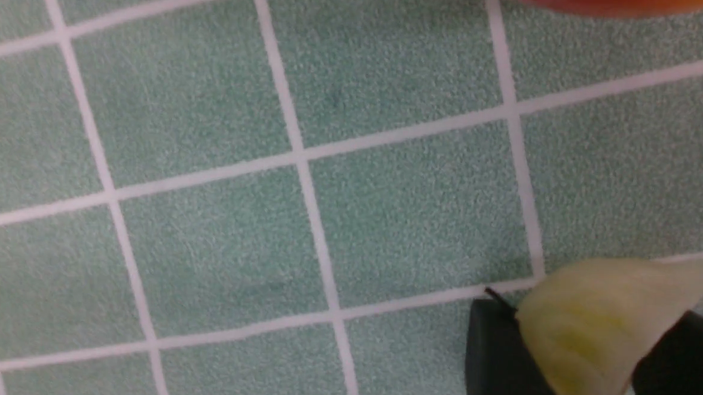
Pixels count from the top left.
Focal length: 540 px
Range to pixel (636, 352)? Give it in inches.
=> Approximately 4 inches.
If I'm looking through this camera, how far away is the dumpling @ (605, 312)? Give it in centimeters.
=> 11 centimeters or so.
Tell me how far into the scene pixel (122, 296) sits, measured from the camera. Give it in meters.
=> Pixel (122, 296) sits about 0.13 meters away.
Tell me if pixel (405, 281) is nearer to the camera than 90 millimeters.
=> nope
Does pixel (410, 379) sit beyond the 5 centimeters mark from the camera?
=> yep
